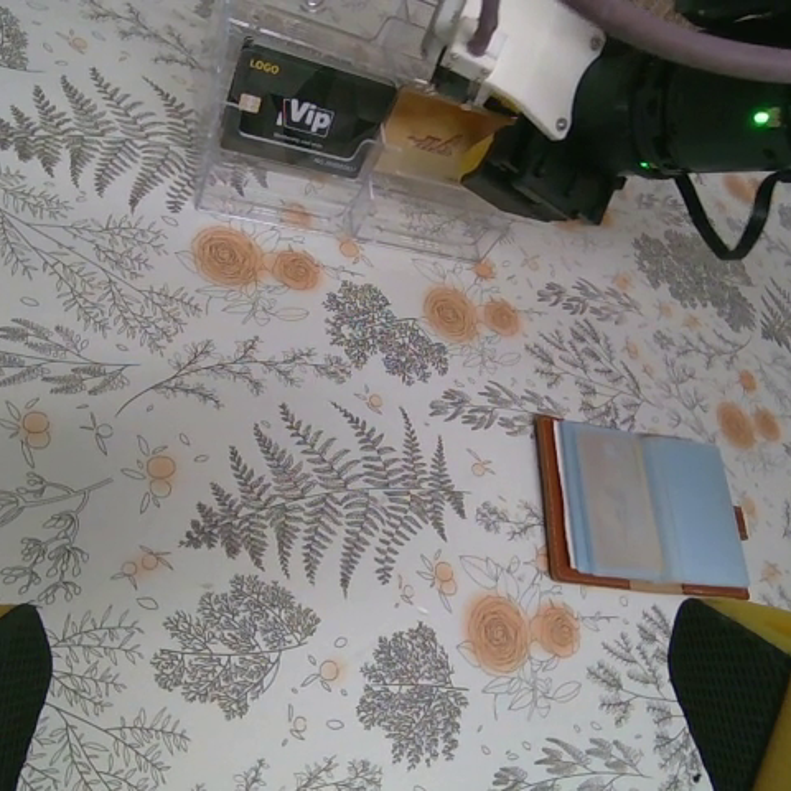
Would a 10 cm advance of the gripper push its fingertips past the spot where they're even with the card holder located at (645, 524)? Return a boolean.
false

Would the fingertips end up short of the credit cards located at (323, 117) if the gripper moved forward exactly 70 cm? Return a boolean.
false

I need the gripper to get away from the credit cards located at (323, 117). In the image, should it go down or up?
down

